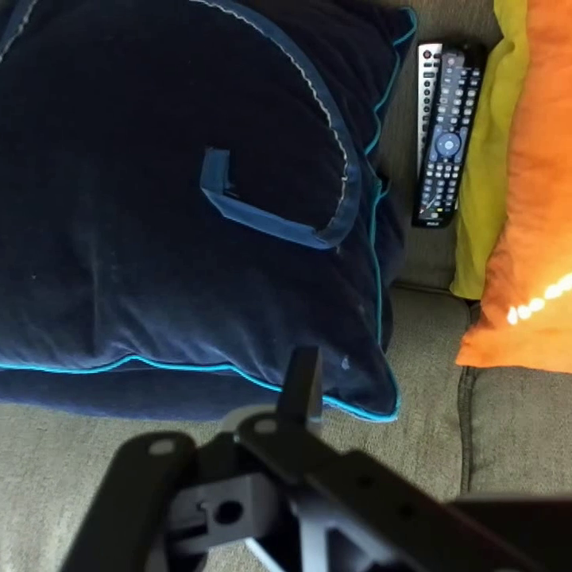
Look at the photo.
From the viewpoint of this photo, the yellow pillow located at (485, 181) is 0.64 metres away.
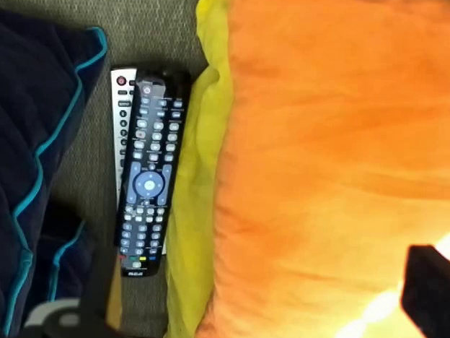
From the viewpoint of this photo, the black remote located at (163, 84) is 0.44 metres away.
